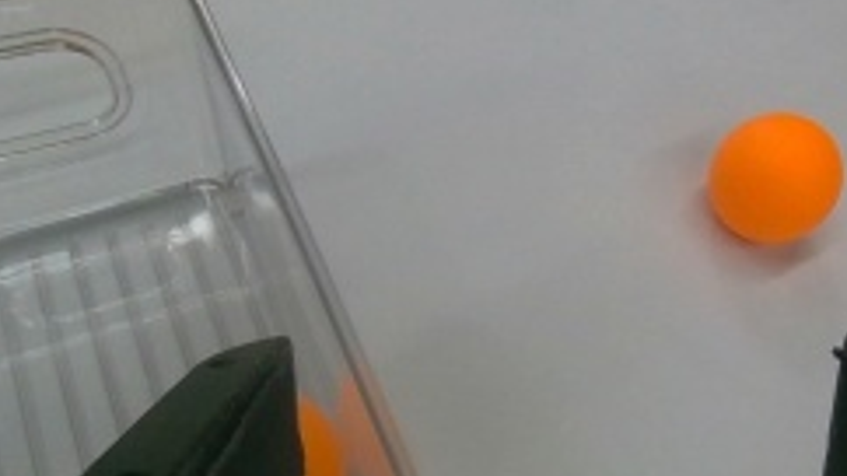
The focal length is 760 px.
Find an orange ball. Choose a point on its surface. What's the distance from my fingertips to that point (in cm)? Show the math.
Where the fingertips would meet: at (555, 386), depth ≈ 11.4 cm
Orange ball: at (775, 176), depth ≈ 22.4 cm
Forward = object depth − fingertip depth = 22.4 − 11.4 = 11.0 cm
Right of the fingertips ≈ 7.4 cm
Down from the fingertips ≈ -5.5 cm
Straight-line distance = √(forward² + right² + down²) = √(11.0² + 7.4² + (-5.5)²) = 14.4 cm
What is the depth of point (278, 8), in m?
0.270
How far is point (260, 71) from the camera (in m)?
0.255
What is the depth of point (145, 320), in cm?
20.7
